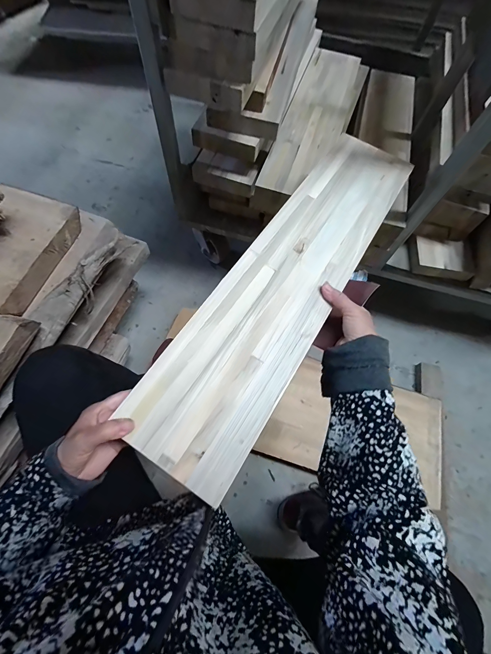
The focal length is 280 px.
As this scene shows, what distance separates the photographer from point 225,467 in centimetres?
29.7

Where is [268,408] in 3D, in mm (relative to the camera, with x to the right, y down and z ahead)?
(26, 95, 327)

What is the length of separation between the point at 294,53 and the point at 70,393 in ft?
2.965

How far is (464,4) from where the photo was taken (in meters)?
0.919

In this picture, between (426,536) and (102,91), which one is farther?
(102,91)

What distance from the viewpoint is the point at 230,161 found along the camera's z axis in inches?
27.73

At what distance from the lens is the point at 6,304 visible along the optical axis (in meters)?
0.468

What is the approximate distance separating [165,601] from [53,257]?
0.566 meters

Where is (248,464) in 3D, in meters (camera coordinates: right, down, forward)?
(0.007, 0.364, 0.742)

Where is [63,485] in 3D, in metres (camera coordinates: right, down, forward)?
(-0.191, 0.167, 0.296)

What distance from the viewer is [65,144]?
119.8 cm

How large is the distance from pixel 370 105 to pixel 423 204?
18.02 inches

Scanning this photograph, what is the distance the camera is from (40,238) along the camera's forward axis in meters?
0.522

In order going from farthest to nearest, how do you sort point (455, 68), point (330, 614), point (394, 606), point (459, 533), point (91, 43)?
point (91, 43) → point (459, 533) → point (455, 68) → point (330, 614) → point (394, 606)

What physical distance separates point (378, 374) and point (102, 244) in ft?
1.844

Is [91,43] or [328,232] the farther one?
[91,43]

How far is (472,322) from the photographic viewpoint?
3.119 feet

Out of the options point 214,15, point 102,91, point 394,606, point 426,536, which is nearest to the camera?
point 394,606

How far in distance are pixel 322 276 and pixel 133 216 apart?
0.944 m

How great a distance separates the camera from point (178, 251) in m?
1.026

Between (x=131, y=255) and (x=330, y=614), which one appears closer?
(x=330, y=614)

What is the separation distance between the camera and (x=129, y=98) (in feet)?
4.079

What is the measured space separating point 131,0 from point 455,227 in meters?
0.821
